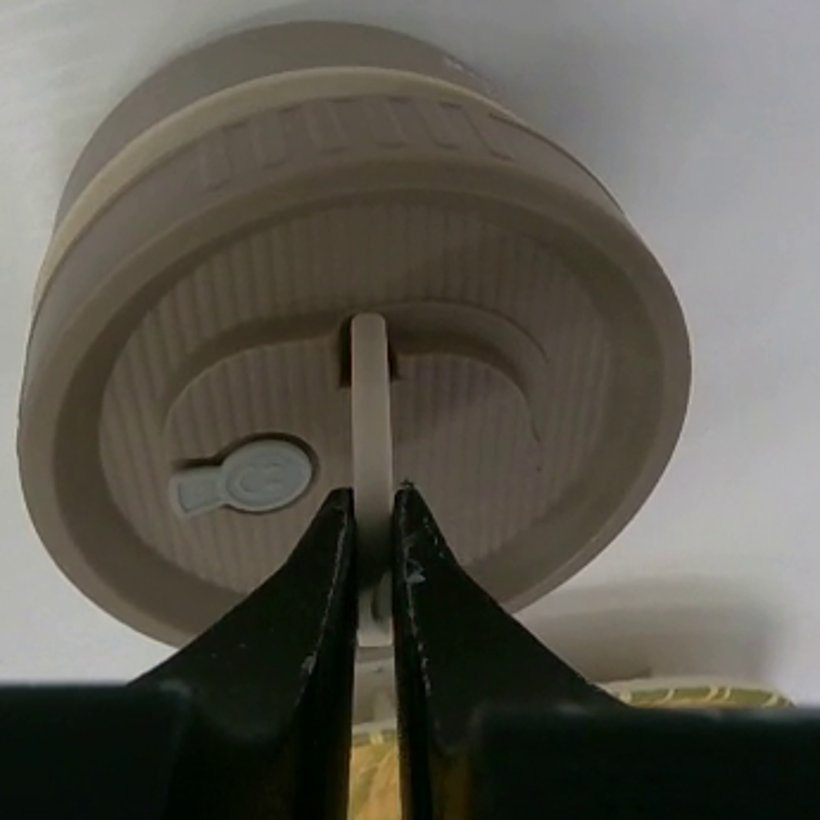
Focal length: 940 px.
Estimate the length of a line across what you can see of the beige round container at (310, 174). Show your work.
Actual span ≈ 9.6 cm
Edges: (30, 355), (668, 288)
Apparent span = sqrt((668 - 30)^2 + (355 - 288)^2) = 642 px
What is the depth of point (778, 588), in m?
0.344
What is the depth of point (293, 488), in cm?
15.7
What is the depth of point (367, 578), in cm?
10.1
